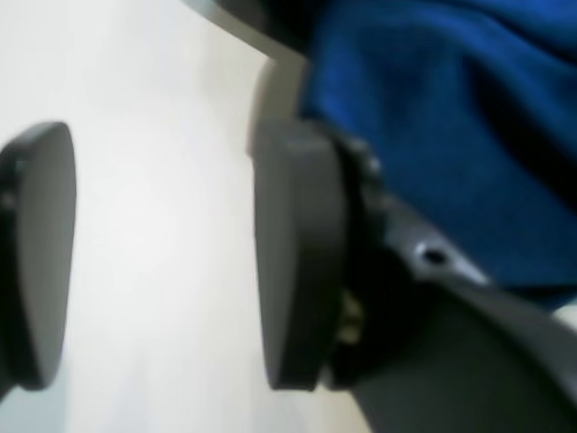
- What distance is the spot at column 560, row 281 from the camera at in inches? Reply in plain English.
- Along the camera's viewing axis, the spot at column 560, row 281 is 8.7 inches out.
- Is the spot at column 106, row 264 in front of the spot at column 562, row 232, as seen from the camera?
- Yes.
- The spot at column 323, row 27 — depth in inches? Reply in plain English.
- In camera coordinates, the spot at column 323, row 27 has a depth of 8.6 inches.
